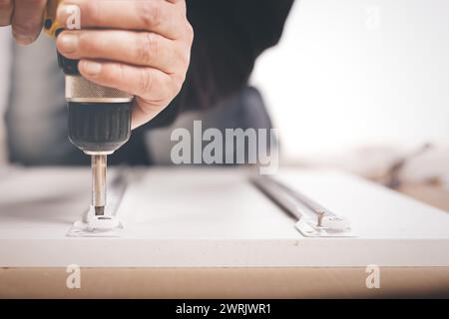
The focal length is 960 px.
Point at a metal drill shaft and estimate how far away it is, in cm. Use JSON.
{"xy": [99, 182], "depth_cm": 65.7}
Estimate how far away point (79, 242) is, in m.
0.623
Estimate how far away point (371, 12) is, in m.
0.768
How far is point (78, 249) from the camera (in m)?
0.622
